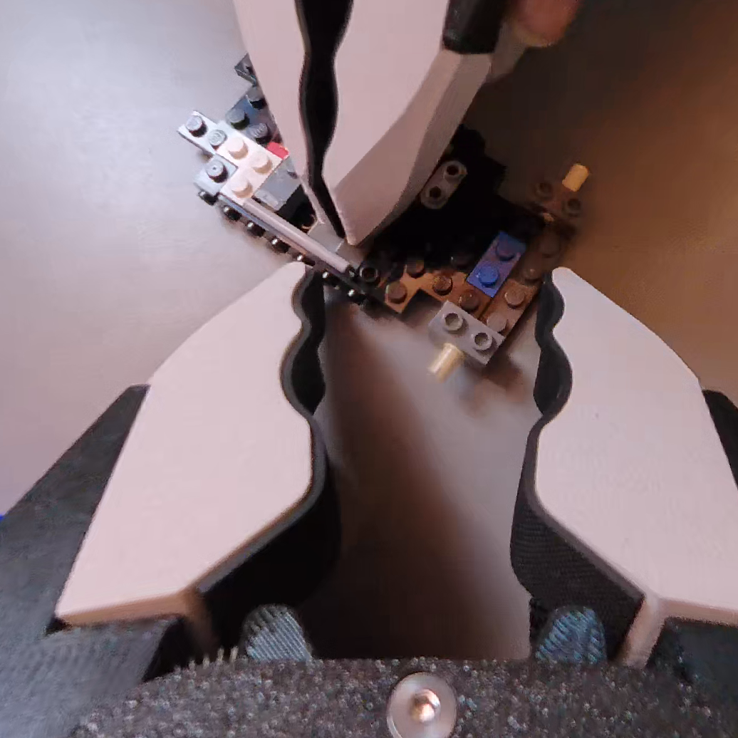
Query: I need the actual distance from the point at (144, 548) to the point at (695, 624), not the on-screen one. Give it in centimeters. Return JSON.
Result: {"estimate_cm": 6.1}
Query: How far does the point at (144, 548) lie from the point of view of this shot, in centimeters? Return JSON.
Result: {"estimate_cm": 7.1}
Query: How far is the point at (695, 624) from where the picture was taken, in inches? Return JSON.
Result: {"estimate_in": 2.3}
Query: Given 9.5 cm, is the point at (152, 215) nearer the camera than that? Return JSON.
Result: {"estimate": false}
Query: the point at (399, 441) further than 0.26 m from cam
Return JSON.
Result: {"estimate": false}
